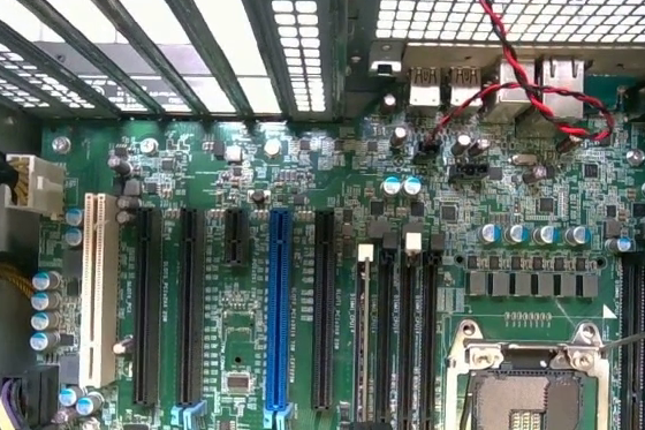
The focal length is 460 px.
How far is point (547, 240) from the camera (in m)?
0.20
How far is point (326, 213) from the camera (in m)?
0.20
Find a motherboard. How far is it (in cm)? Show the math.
Location: (260, 287)
Edge pixels: (37, 331), (621, 314)
Size in pixels = √((621 - 37)² + (331 - 314)²) = 584 px
Physical size ≈ 27.2 cm
Depth = focal length · physical size / size in pixels = 460 · 27.2 / 584 = 21.4 cm
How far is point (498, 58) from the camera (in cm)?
18.6
